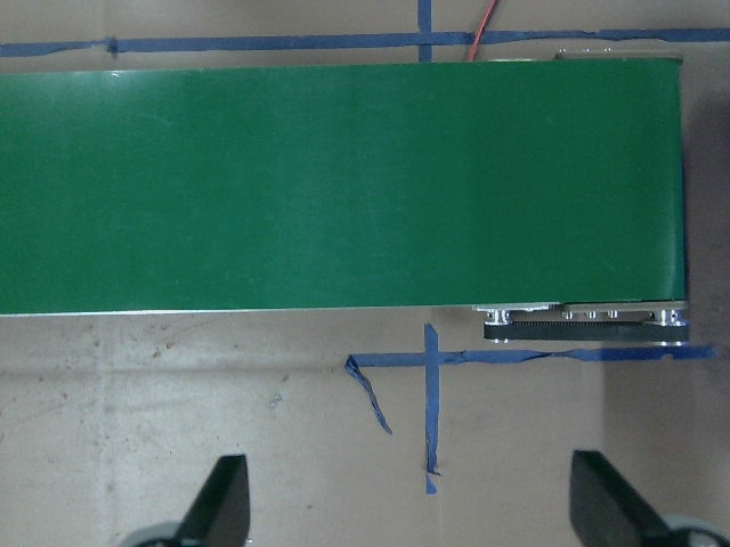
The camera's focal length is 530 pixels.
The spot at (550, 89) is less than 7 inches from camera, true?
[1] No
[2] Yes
[1] No
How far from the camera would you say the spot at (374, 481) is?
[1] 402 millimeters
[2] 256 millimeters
[1] 402 millimeters
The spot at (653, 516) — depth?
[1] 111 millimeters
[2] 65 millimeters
[1] 111 millimeters
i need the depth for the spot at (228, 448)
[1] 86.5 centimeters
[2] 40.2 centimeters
[2] 40.2 centimeters
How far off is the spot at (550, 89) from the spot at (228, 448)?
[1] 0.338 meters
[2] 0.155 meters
[1] 0.338 meters
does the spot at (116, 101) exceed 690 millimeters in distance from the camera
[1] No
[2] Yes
[1] No
